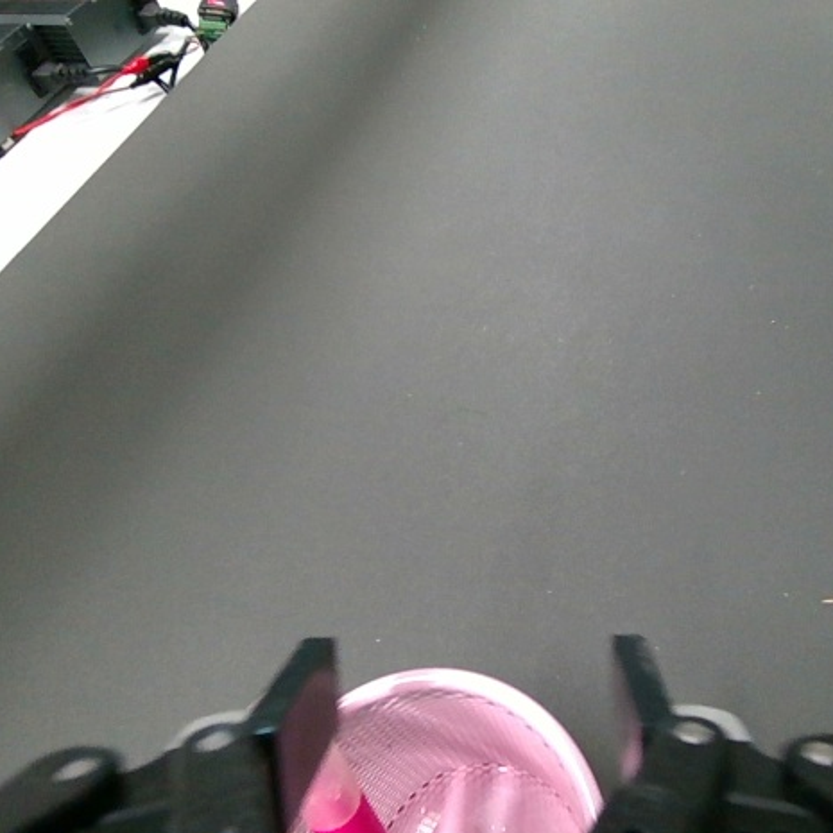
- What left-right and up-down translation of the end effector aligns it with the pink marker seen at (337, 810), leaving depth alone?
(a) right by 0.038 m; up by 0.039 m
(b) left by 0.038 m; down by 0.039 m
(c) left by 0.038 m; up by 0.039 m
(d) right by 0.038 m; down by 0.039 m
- b
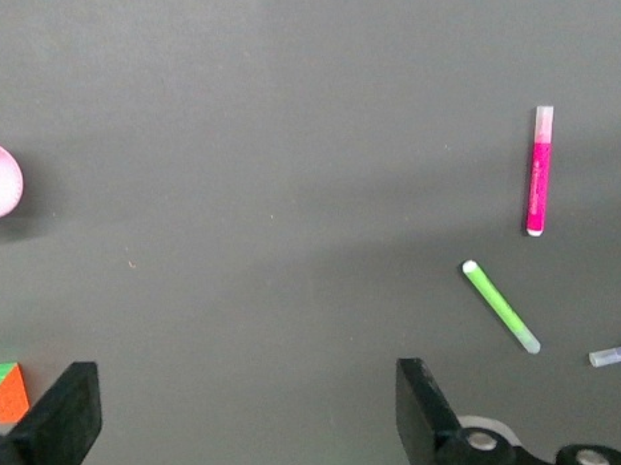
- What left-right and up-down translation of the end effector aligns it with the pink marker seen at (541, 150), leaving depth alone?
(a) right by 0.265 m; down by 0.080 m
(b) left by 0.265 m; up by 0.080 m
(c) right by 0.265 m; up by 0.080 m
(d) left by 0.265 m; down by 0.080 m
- c
